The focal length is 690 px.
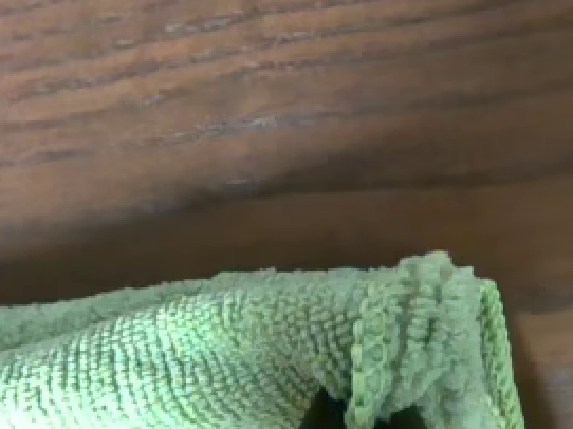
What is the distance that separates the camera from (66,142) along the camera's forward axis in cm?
16.1

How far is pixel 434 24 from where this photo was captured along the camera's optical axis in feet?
0.458

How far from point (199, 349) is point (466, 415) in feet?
0.154

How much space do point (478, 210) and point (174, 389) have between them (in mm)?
68

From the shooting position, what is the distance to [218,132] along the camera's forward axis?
0.151 meters

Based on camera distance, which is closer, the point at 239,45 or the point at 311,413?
the point at 311,413

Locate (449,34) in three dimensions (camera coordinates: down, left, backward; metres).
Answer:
(-0.037, -0.034, -0.139)

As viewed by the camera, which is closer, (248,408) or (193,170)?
(248,408)

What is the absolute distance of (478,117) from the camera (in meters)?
0.137

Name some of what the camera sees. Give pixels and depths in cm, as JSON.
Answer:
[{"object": "cloth", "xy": [108, 421], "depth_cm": 13.2}]

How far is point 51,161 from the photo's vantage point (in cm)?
16.2

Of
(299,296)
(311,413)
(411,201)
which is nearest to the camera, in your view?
(311,413)

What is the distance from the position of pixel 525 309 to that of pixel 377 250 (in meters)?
0.032

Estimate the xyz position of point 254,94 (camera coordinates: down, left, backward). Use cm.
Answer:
(-2.6, 0.7, -15.0)

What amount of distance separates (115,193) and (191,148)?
2.0 cm

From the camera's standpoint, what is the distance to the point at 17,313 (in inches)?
6.31

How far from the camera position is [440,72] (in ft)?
0.457

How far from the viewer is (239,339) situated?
120mm
